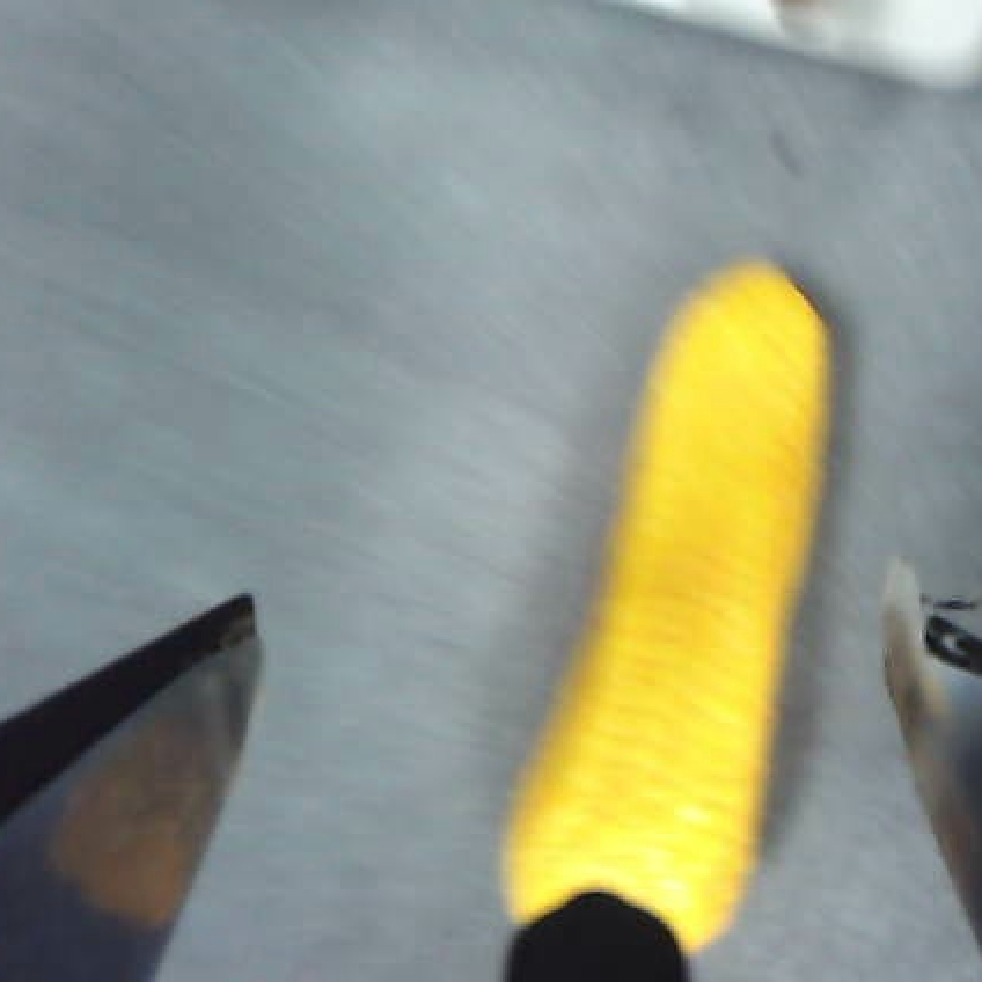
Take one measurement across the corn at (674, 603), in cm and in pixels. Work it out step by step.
True size ≈ 13.2 cm
Opposite edges: (623, 895), (733, 267)
Apparent size = sqrt((733 - 623)^2 + (895 - 267)^2) = 638 px
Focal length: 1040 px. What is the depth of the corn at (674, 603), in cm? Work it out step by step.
Depth = focal length * true size / apparent size = 1040 * 13.2 / 638 = 21.5 cm
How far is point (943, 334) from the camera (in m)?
0.23
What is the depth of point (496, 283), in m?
0.24
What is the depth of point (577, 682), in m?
0.21
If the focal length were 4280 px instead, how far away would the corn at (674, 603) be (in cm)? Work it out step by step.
Depth = focal length * true size / apparent size = 4280 * 13.2 / 638 = 88.6 cm
